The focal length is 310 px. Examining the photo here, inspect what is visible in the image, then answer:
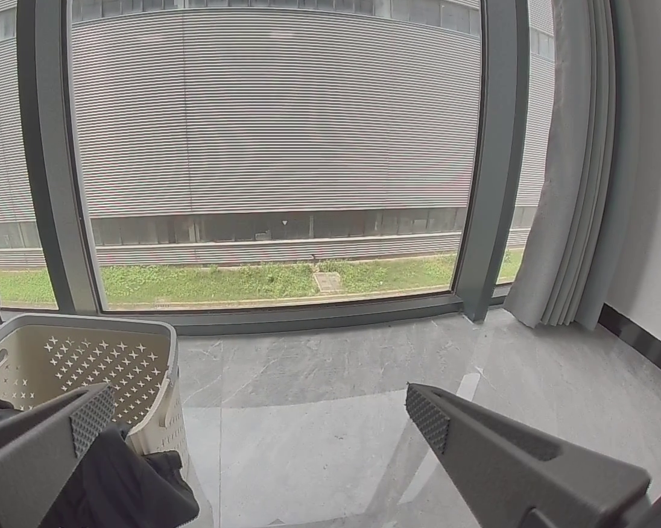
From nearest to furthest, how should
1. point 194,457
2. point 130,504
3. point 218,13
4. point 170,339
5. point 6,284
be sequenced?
point 130,504, point 170,339, point 194,457, point 218,13, point 6,284

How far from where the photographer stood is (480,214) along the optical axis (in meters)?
1.158

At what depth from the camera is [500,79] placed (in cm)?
94.3

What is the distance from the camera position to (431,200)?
1.151 m

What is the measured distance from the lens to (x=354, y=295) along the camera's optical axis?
4.011 ft

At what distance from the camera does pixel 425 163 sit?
1.082 meters

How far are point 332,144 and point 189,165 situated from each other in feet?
1.483

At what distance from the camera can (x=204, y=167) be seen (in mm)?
858

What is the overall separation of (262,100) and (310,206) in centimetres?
37.0

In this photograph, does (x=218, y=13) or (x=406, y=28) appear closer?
(x=218, y=13)

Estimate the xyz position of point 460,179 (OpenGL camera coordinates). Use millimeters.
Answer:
(499, 303, -1155)

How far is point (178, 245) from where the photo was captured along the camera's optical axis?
3.071 ft

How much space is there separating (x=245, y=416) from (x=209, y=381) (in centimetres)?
16.3

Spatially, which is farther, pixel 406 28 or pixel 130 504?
pixel 406 28

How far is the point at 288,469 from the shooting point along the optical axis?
63.5cm

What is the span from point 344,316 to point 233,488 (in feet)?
2.262

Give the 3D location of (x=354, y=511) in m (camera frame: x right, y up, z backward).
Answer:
(0.073, -0.502, -0.566)

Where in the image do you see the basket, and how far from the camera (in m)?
(75,362), 0.496 m

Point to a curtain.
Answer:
(559, 128)
